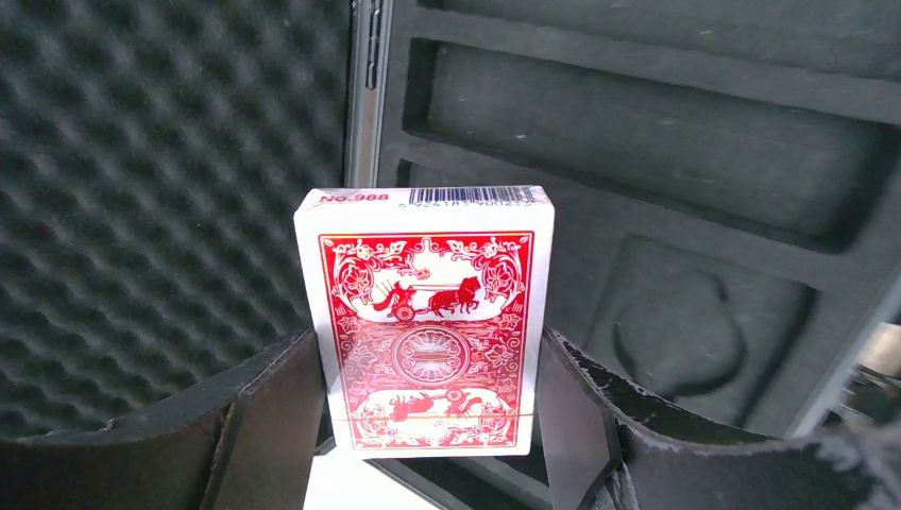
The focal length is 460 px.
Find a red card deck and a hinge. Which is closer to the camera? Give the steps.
Red card deck: pixel (423, 259), depth ≈ 11.6 cm
Hinge: pixel (373, 43), depth ≈ 20.2 cm
Compare the depths: 11.6 < 20.2
Answer: red card deck
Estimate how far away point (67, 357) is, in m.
0.244
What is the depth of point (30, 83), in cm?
18.2
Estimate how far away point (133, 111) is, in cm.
19.7
